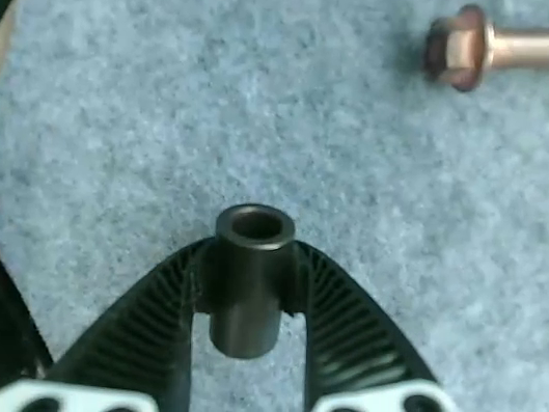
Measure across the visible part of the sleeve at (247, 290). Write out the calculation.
Actual size ≈ 3.9 cm
Endpoints: (242, 204), (252, 358)
Apparent size = √((252 − 242)² + (358 − 204)²) = 154 px
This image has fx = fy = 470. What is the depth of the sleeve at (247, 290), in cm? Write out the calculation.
Distance from the camera = focal length × actual size ÷ apparent size = 470 × 3.9 ÷ 154 = 11.9 cm
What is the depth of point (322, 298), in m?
0.10
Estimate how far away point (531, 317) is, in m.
0.13
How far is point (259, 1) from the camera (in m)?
0.12
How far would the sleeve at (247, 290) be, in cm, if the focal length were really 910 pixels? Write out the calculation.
Distance from the camera = focal length × actual size ÷ apparent size = 910 × 3.9 ÷ 154 = 23.0 cm
